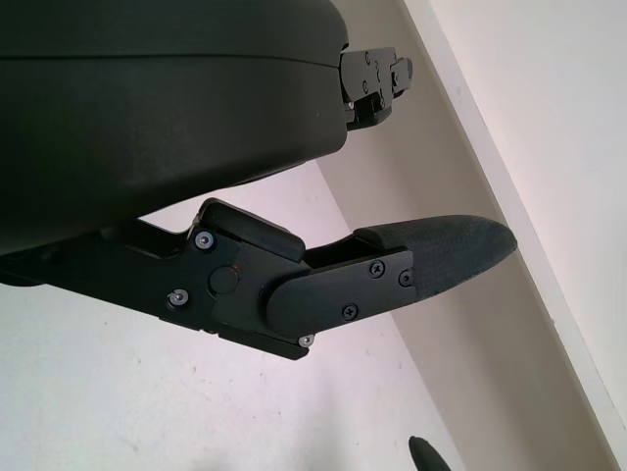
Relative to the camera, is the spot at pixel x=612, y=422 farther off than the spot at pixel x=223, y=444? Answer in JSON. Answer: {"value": true}
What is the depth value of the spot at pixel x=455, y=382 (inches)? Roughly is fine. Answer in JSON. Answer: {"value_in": 20}
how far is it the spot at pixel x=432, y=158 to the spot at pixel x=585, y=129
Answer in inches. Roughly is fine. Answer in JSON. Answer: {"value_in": 6}
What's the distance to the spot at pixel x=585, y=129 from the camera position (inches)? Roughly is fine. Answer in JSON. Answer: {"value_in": 16}
